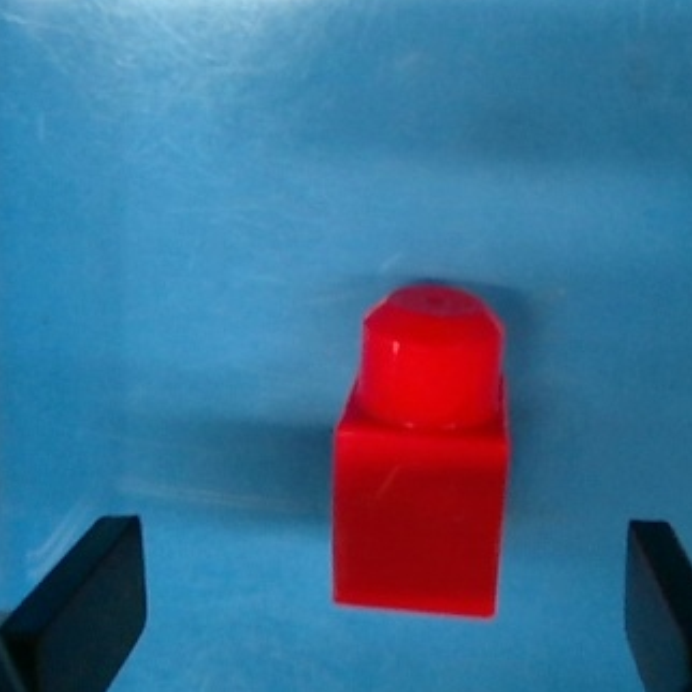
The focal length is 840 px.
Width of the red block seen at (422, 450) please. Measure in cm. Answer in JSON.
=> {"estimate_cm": 3.1}
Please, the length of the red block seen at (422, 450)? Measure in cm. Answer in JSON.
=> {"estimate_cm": 6.1}
